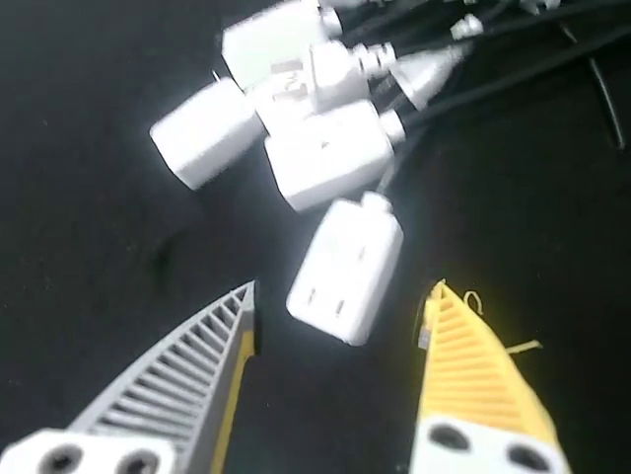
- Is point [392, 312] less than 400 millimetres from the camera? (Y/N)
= Y
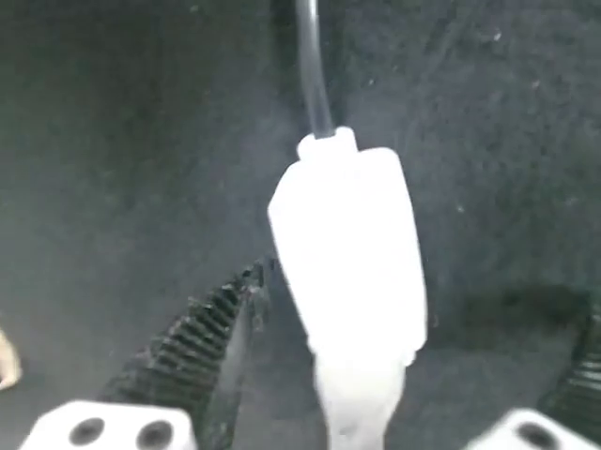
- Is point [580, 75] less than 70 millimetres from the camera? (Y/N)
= N
